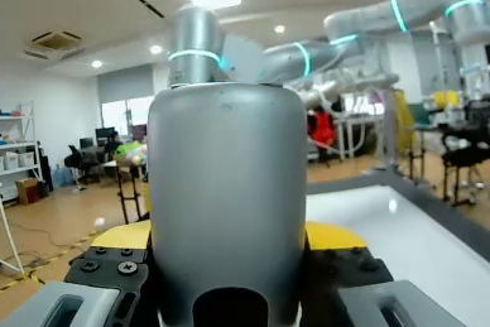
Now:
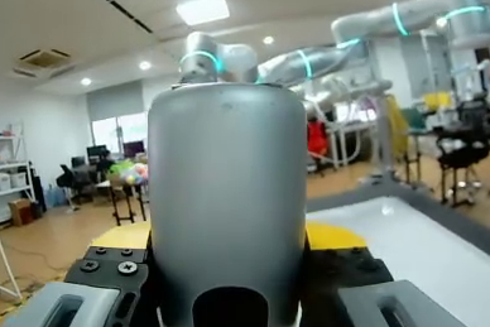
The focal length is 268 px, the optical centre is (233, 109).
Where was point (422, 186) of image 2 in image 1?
[424, 182]
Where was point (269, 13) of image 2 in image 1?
[281, 1]
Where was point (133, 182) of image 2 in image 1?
[139, 162]
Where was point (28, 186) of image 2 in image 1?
[36, 165]
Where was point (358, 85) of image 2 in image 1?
[364, 76]
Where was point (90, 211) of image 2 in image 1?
[96, 191]
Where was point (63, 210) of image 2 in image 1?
[70, 189]
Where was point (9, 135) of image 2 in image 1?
[18, 115]
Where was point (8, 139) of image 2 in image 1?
[17, 119]
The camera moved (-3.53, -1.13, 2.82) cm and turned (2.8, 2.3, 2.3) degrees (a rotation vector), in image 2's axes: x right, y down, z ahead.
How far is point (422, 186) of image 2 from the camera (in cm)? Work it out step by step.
Same point in image 1: (424, 182)
Lens distortion: too large to triangulate
Depth ≈ 210.7 cm
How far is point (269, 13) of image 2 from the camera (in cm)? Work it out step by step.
Same point in image 1: (281, 1)
Lens distortion: too large to triangulate
Depth ≈ 373.4 cm
